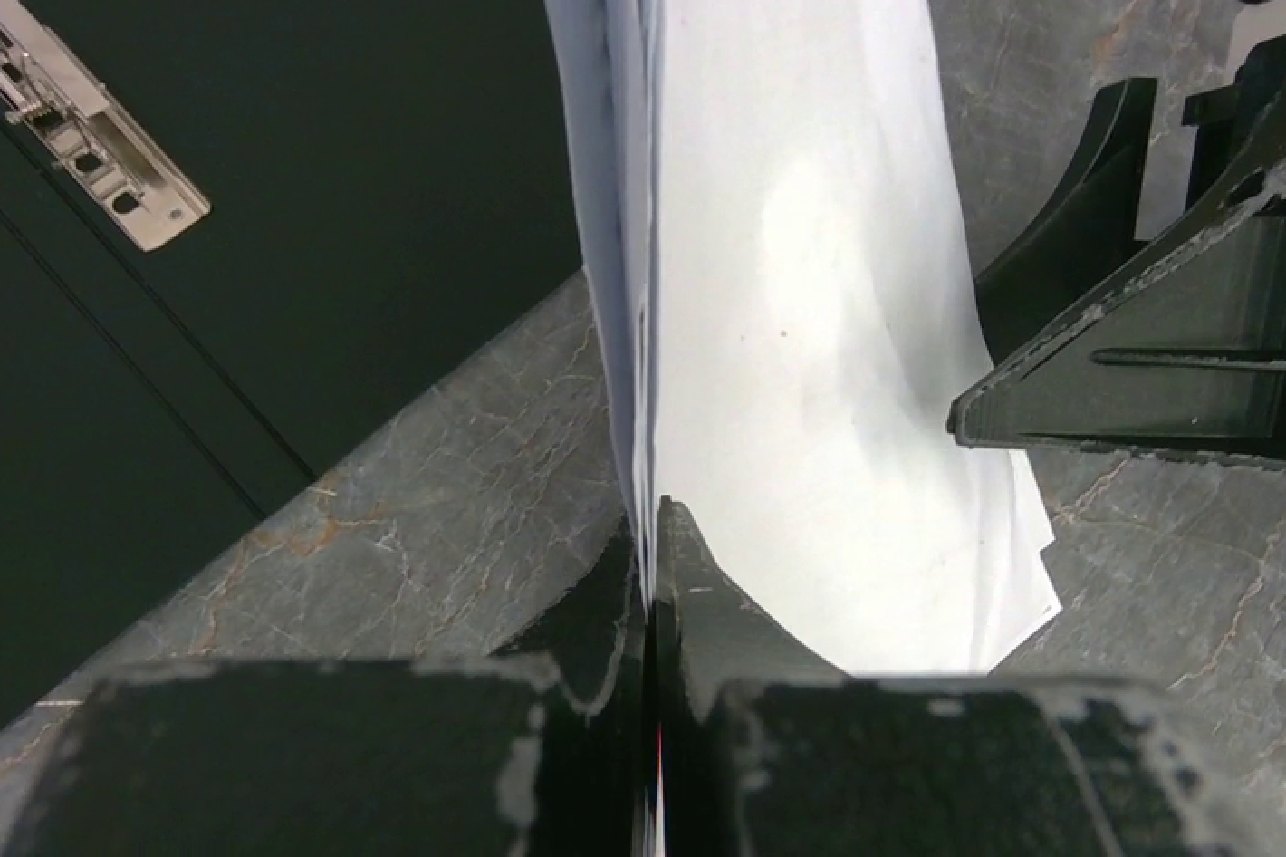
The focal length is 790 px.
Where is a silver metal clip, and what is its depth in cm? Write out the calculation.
Position in the image: (58, 100)
Edges: (29, 127), (88, 71)
Size in pixels = √((88 − 29)² + (127 − 71)²) = 81 px
True size ≈ 3.0 cm
Distance from the camera = focal length × true size / size in pixels = 790 × 3.0 / 81 = 29.3 cm
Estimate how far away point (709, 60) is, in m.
0.195
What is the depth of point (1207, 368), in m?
0.185
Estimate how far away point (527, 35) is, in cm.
32.0
